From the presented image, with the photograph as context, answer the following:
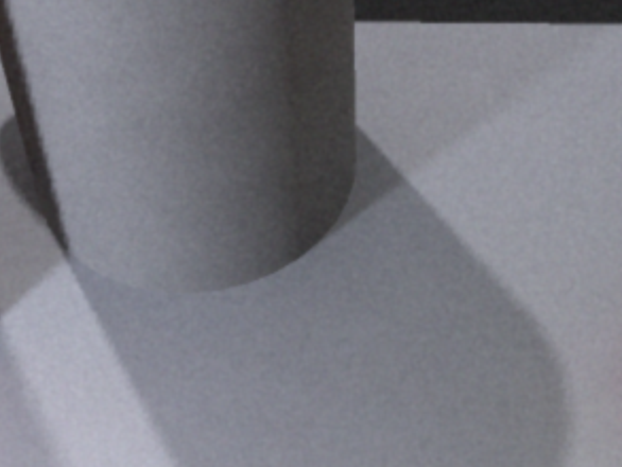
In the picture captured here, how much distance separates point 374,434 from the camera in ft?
1.090

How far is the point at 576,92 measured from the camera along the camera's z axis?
0.391 m

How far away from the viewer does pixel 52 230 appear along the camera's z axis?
0.368 meters

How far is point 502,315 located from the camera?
35.0cm

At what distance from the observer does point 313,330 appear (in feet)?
1.146

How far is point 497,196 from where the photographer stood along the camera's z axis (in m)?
0.371
